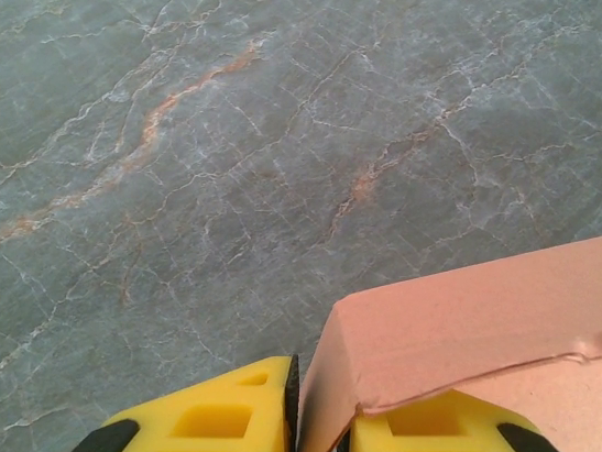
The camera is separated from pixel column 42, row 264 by 19.8 cm.
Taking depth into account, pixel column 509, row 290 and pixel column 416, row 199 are 13.6 cm apart.
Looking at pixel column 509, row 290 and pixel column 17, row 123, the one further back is pixel column 17, row 123.
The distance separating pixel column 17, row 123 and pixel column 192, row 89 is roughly 8.9 cm.
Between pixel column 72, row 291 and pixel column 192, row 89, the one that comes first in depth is pixel column 72, row 291.
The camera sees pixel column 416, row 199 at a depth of 22.1 cm.
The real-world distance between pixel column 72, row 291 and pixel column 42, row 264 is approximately 2.0 cm.
